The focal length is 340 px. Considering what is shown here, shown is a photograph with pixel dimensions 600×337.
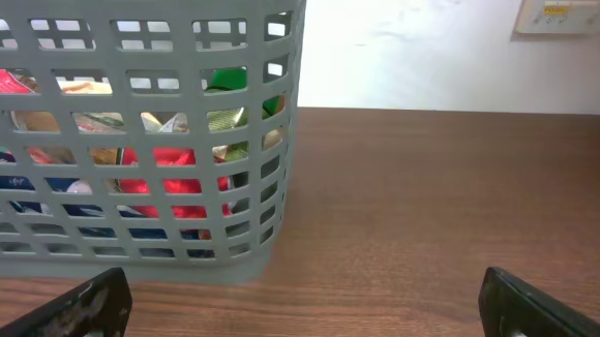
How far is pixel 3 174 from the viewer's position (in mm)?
207

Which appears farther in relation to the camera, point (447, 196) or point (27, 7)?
point (447, 196)

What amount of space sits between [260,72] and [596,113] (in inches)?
27.92

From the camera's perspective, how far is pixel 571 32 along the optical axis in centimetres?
51.8

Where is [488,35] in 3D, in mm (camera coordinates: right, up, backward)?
(309, 218, -534)

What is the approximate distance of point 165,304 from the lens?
10.73 inches

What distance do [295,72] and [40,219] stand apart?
0.667 feet

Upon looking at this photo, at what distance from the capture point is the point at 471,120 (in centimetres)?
57.1

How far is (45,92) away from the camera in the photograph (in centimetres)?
17.0

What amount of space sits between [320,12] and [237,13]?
423mm

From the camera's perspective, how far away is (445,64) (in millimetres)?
565

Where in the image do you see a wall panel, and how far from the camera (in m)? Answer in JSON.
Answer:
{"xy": [579, 2], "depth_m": 0.492}

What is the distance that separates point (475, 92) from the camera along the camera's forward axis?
58.9 cm

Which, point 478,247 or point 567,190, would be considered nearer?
point 478,247

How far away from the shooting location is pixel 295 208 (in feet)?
1.225

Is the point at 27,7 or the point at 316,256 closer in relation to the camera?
the point at 27,7

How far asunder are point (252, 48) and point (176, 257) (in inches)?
7.05

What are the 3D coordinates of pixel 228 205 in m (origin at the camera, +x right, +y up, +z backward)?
(-0.051, -0.026, -0.242)
